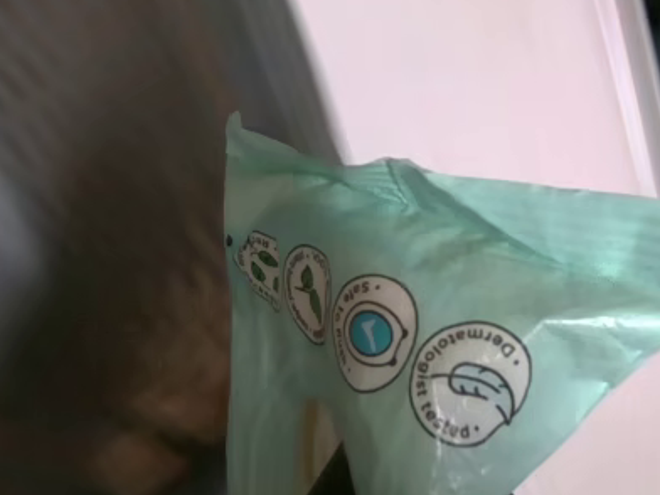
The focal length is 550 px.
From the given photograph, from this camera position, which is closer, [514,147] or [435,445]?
[435,445]

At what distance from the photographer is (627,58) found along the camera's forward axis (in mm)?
420

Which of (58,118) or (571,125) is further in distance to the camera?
(571,125)

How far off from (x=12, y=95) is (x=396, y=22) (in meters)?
0.271

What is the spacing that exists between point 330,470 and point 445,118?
0.406m

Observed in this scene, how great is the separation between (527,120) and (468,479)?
1.413ft

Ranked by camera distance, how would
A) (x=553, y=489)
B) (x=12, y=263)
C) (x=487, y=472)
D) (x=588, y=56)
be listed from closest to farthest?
(x=487, y=472)
(x=12, y=263)
(x=588, y=56)
(x=553, y=489)

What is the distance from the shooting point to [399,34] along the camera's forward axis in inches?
16.95

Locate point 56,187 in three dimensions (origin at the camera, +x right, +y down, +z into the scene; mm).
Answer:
(-186, -41, 407)

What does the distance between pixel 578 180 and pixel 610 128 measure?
50mm

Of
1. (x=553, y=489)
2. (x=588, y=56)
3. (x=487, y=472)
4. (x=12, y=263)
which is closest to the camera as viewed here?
(x=487, y=472)

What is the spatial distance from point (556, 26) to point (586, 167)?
0.119 metres

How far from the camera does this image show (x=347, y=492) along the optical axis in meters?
0.070

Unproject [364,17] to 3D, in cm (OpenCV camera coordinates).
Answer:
(2.8, -17.4, 42.1)

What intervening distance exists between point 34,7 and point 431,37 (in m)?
0.278

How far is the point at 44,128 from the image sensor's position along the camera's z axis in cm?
40.3

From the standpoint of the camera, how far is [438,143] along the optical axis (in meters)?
0.452

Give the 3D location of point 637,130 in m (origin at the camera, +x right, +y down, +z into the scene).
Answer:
(0.259, -0.099, 0.433)

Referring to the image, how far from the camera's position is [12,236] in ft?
1.266

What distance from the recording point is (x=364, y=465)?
7.0 centimetres

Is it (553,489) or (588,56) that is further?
(553,489)

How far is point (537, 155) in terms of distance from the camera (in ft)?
1.480

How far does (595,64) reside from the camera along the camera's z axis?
1.400 ft
